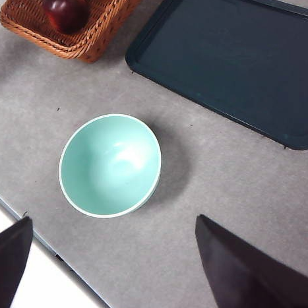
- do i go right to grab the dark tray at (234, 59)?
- yes
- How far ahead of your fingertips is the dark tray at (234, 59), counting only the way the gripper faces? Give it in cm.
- 28.4cm
